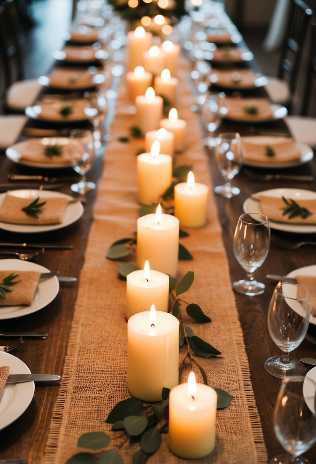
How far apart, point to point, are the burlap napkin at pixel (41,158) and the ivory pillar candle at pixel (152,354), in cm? About 112.1 centimetres.
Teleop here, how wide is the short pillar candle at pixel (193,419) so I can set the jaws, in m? Probably around 0.070 metres.
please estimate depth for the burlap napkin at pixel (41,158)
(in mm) Approximately 2357 millimetres.
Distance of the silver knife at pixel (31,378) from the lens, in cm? I'd estimate 141.1 centimetres.
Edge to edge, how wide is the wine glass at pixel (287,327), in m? About 0.067 metres.
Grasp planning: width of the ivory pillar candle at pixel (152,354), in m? Looks like 0.084 metres.
